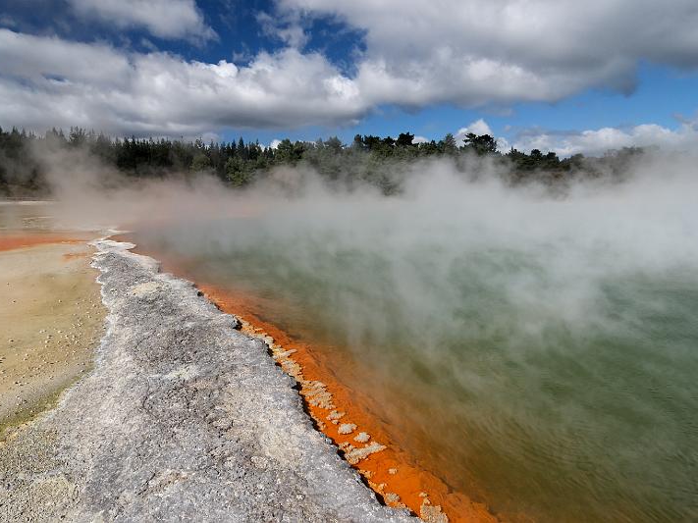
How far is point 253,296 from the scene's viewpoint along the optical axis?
1041 centimetres

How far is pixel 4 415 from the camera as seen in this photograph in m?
4.99

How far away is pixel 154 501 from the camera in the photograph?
3674mm

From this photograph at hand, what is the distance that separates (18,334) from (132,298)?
7.02 ft

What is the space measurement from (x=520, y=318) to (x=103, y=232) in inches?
808

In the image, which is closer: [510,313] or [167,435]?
[167,435]

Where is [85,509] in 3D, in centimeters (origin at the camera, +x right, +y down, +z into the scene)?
(-221, 209, 360)

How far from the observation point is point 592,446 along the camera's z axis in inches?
196

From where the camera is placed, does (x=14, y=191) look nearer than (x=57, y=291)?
No

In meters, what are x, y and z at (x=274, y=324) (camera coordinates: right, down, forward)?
(-1.47, 1.23, 8.51)

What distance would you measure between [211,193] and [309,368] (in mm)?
42776

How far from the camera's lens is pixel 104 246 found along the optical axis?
54.0ft

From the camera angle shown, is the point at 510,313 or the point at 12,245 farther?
the point at 12,245

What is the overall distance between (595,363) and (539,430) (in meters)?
2.28

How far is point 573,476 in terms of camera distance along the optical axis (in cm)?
456

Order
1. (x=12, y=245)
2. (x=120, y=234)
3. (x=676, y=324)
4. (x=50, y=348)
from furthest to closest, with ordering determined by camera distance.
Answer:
(x=120, y=234), (x=12, y=245), (x=676, y=324), (x=50, y=348)

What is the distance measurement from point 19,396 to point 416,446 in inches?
195

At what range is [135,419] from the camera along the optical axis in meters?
4.81

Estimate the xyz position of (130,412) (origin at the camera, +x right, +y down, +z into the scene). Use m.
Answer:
(-2.52, 1.74, 4.94)

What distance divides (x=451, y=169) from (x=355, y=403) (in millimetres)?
35158

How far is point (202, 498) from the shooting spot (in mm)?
3707

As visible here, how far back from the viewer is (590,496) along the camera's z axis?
170 inches

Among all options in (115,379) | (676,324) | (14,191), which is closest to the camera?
(115,379)
